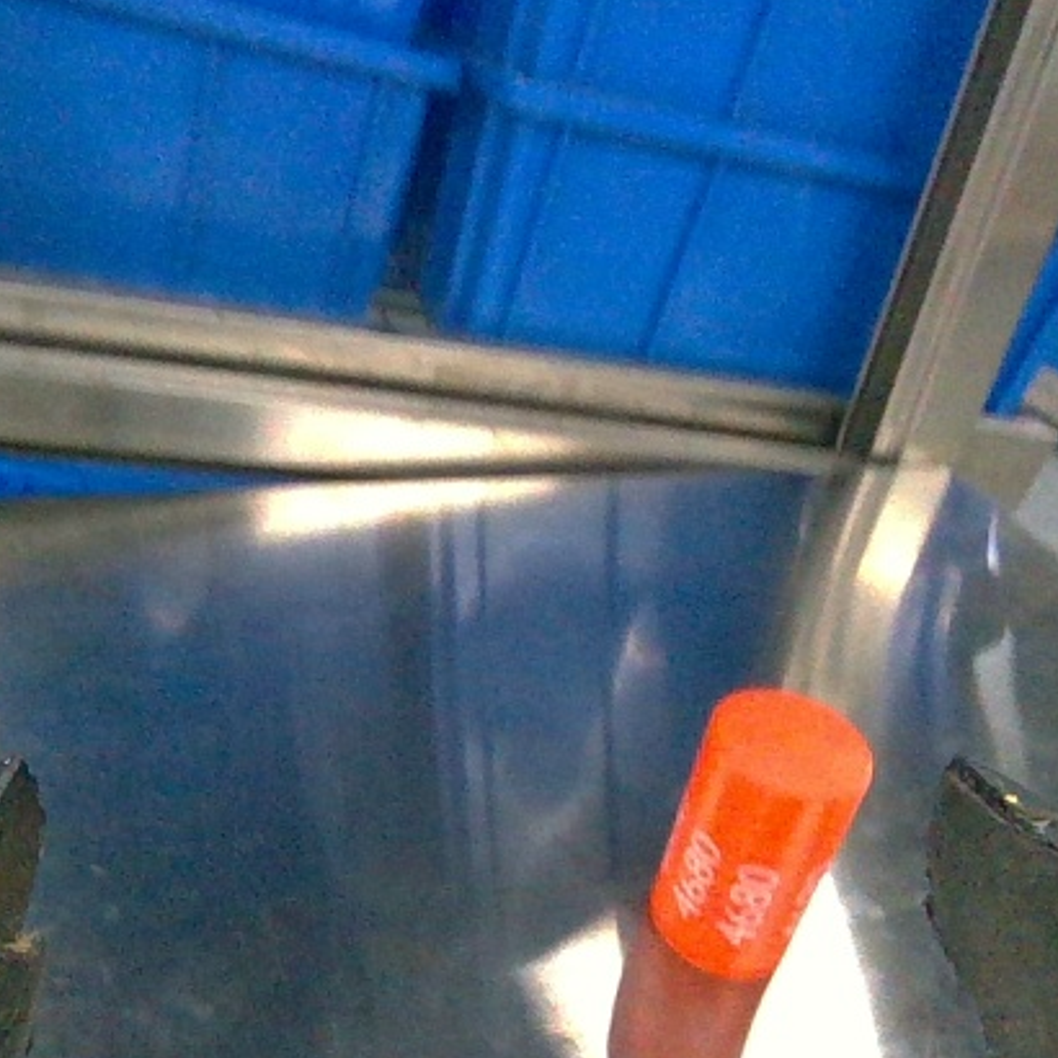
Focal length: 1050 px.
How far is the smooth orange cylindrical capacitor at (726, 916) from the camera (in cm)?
31.4
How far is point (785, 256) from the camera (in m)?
0.667
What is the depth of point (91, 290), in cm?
57.8
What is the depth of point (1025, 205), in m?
0.582
